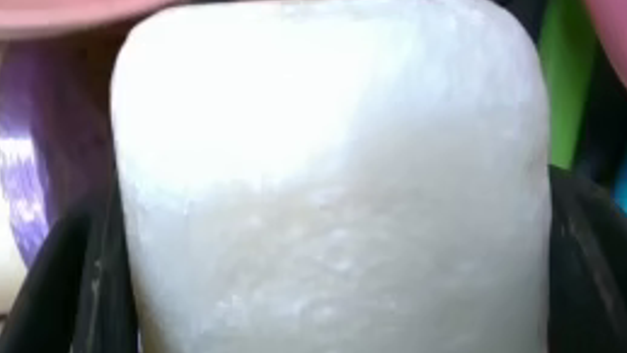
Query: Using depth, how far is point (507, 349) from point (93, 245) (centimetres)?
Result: ~5.8cm
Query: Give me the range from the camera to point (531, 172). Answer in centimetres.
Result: About 10.5cm from the camera.
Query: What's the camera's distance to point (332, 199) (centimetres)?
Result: About 9.9cm from the camera.
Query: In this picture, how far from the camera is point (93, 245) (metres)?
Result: That's 0.100m.
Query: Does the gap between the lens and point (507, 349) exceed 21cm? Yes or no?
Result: no
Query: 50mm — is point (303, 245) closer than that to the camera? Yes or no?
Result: no
